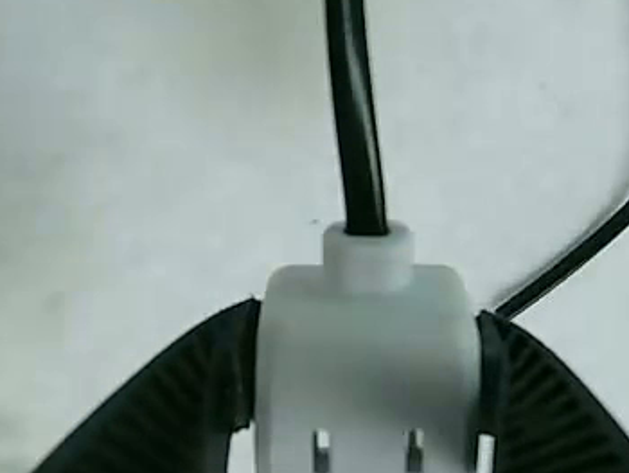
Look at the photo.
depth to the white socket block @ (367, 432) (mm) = 116
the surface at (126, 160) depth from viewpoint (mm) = 191
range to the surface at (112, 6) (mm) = 180
